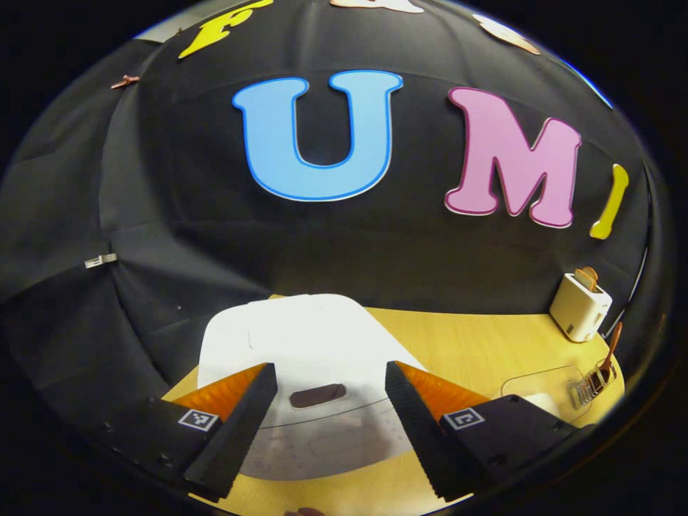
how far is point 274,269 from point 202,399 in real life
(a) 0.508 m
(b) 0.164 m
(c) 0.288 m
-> (a)
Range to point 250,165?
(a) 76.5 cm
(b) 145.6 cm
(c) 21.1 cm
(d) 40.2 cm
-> (d)
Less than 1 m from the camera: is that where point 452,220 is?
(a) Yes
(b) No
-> (a)
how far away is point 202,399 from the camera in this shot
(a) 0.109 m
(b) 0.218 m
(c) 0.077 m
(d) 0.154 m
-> (c)
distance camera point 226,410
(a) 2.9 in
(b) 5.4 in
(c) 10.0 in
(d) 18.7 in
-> (a)
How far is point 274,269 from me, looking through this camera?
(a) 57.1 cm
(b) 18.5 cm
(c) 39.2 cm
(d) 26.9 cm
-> (a)
